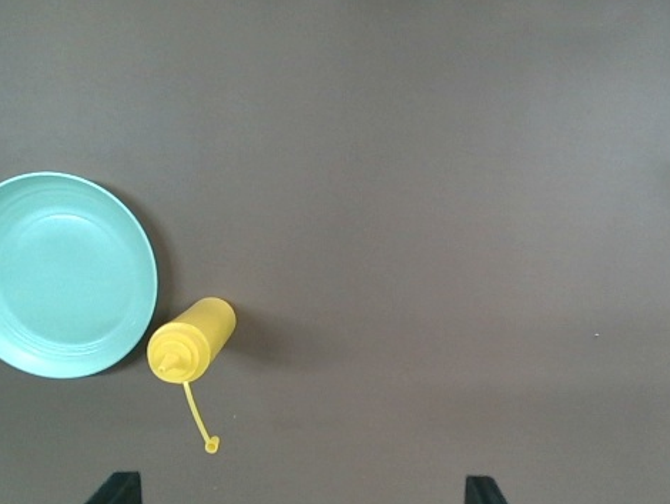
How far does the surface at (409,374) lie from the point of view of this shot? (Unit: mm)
558 mm or so.
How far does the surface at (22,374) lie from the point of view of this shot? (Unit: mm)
570 mm or so.
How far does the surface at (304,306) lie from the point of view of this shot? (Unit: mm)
554 mm or so.
